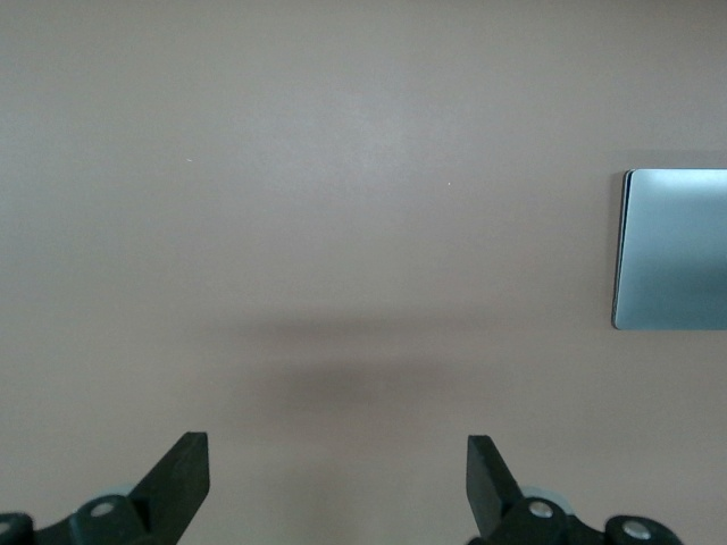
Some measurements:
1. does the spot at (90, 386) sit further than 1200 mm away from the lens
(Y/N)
N.
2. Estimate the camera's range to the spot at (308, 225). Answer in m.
~0.563 m.
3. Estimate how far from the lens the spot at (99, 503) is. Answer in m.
~0.103 m.
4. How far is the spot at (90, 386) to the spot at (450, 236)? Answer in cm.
~52.0 cm.
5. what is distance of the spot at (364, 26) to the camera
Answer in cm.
~53.2 cm.
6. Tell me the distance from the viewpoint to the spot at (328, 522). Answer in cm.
~62.0 cm.
